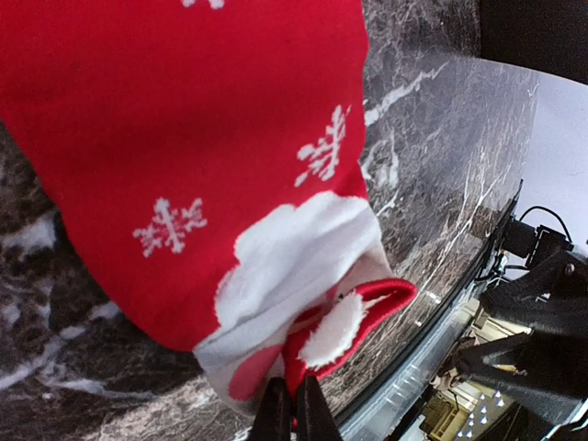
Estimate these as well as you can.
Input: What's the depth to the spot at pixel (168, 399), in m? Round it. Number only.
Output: 0.09
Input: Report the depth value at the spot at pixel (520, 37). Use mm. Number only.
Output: 132
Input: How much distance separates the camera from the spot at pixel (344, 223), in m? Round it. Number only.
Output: 0.10
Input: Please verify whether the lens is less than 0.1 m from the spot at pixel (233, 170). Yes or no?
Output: Yes
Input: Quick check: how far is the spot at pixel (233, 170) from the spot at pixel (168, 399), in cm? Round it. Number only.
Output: 8
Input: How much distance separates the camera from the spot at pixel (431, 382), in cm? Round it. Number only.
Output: 66
